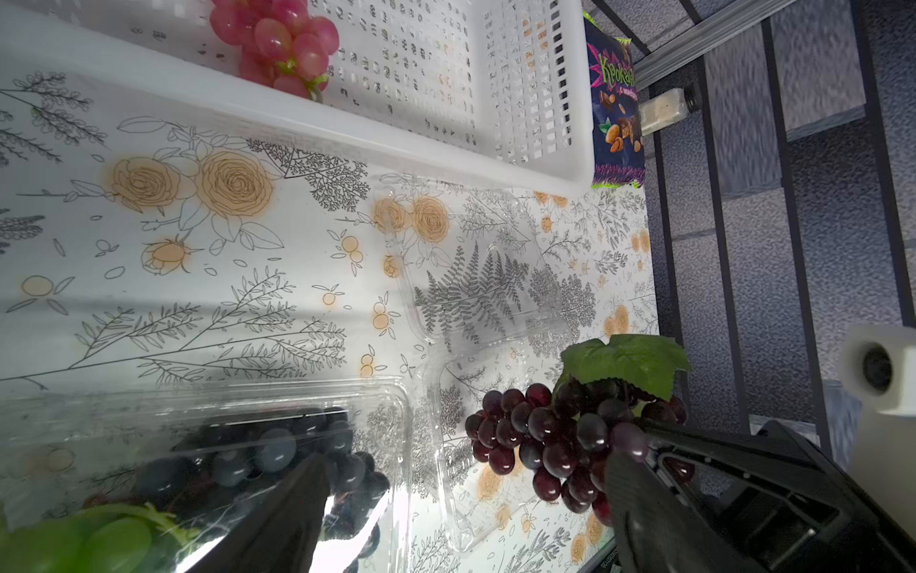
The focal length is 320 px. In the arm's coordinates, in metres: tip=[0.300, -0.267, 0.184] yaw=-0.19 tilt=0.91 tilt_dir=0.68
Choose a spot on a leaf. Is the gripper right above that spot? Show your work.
Leaf: pixel (144, 124)
Spot straight below the gripper: (308, 399)
Offset right in the image ≈ -0.098 m
Offset up in the image ≈ 0.148 m
Image right, in the arm's axes = (cos(yaw), sin(yaw)) = (cos(-0.19), sin(-0.19)) = (0.982, -0.189)
Image up, in the arm's axes = (-sin(yaw), cos(yaw)) = (0.189, 0.982)
Move = offset right × image right + offset up × image up = -0.098 × (0.982, -0.189) + 0.148 × (0.189, 0.982) = (-0.068, 0.164) m
New position = tip + move = (0.300, -0.267) + (-0.068, 0.164) = (0.232, -0.103) m
Distance to move = √((-0.068)² + 0.164²) = 0.178 m
Lined up (within 0.02 m)? 0.178 ≥ 0.02, so no
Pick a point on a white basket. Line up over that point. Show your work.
White basket: pixel (465, 74)
Spot straight below the gripper: (308, 399)
Offset right in the image ≈ 0.126 m
Offset up in the image ≈ 0.293 m
Image right, in the arm's axes = (cos(yaw), sin(yaw)) = (cos(-0.19), sin(-0.19)) = (0.982, -0.189)
Image up, in the arm's axes = (-sin(yaw), cos(yaw)) = (0.189, 0.982)
Move = offset right × image right + offset up × image up = 0.126 × (0.982, -0.189) + 0.293 × (0.189, 0.982) = (0.179, 0.264) m
New position = tip + move = (0.300, -0.267) + (0.179, 0.264) = (0.479, -0.003) m
Distance to move = √(0.179² + 0.264²) = 0.319 m
Lined up before moving (within 0.02 m)? 0.319 ≥ 0.02, so no
